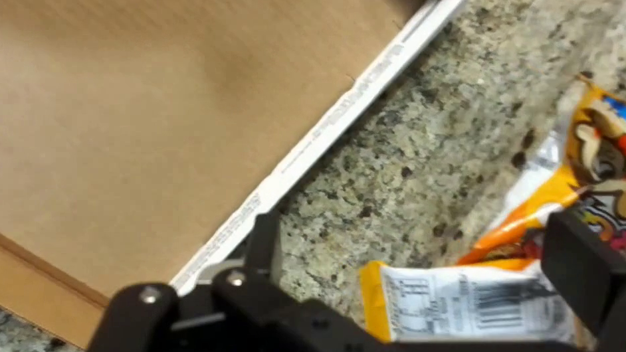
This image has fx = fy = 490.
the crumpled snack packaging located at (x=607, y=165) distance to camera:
21.4 centimetres
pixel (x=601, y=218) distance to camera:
22.3 centimetres
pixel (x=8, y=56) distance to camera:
28.8 centimetres
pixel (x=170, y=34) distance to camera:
29.7 centimetres
